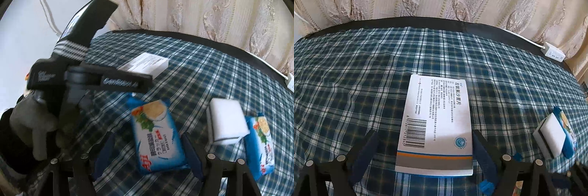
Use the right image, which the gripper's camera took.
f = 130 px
farther from viewpoint the white medicine box at (434, 126) vs the blue plaid cloth at (341, 95) ... blue plaid cloth
width (the white medicine box at (434, 126)) (metres) ... 0.06
